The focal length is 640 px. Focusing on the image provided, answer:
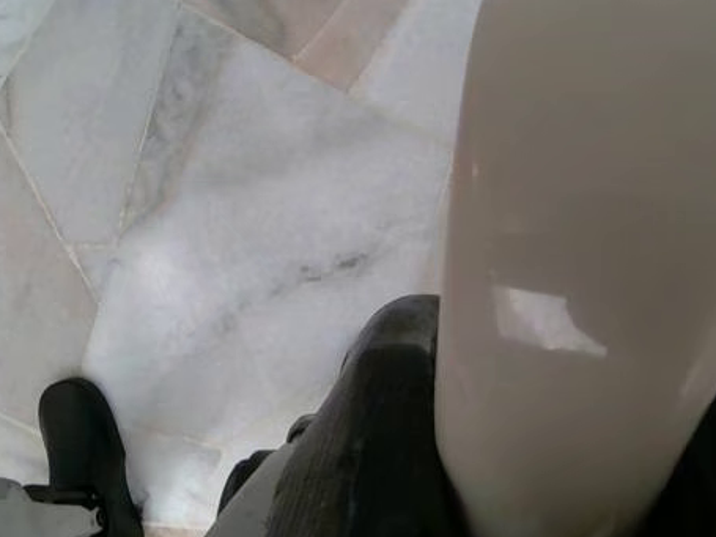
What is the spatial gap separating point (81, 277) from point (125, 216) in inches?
3.11

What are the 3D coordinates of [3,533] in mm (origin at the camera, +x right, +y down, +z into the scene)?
(-264, 198, 501)

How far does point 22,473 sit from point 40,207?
0.920ft

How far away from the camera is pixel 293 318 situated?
671mm

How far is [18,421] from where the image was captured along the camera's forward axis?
0.70 meters

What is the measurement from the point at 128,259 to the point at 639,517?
67.5cm

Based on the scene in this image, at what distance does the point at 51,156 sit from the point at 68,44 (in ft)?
0.38

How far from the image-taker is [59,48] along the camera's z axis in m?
0.69

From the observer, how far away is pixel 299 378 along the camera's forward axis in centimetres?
67.3

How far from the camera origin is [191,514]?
68.2 cm

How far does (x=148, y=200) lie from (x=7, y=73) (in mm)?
197

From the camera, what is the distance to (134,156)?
679 mm

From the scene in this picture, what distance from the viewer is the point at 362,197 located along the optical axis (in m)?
0.66

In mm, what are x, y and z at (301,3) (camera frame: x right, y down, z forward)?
(-57, -270, 658)

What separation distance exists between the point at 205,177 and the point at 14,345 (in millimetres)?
267

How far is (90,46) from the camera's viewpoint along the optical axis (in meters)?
0.68

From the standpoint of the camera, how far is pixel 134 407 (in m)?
0.69

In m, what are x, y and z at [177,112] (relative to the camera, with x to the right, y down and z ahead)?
(-0.185, -0.161, 0.674)
